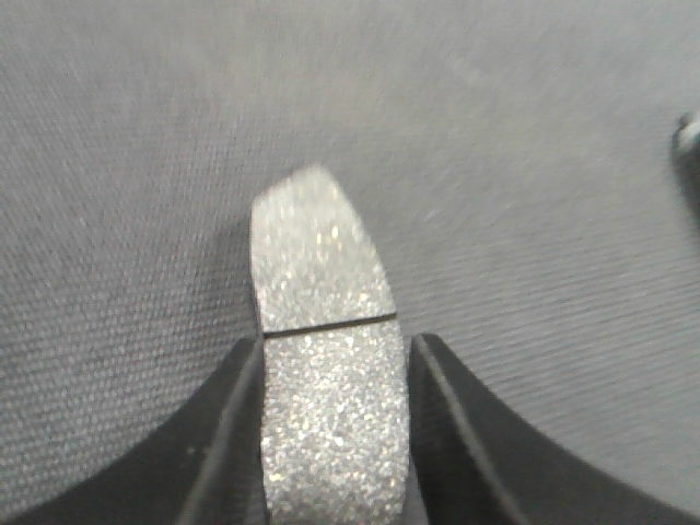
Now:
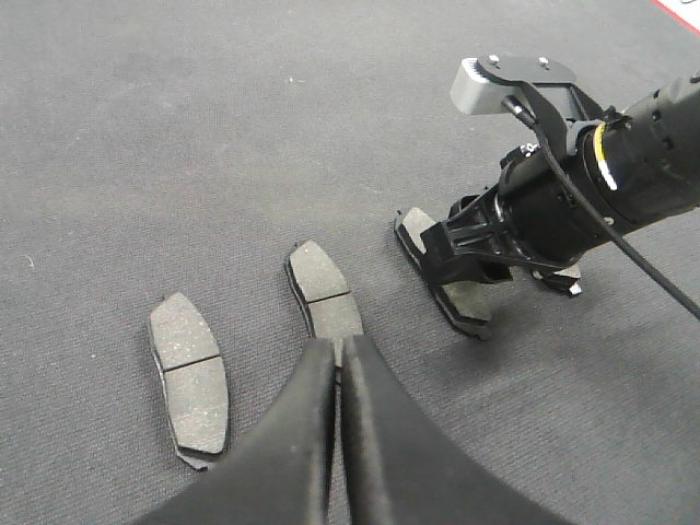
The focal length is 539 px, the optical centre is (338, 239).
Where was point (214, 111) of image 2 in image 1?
out of view
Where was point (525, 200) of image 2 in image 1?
out of view
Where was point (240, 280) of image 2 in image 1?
[94, 251]
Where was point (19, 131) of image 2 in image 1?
out of view
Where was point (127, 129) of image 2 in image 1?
out of view
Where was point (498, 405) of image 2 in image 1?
out of view
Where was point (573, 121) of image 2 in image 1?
out of view
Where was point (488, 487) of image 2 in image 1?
on the gripper
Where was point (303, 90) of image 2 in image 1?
out of view
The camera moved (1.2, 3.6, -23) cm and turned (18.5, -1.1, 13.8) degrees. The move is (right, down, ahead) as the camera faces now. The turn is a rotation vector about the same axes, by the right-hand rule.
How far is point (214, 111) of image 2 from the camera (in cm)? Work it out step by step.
In image 1: out of view, so can't triangulate
Estimated depth ≈ 46.5 cm
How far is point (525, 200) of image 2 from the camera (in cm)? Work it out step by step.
In image 1: out of view, so can't triangulate
Estimated depth ≈ 30.6 cm
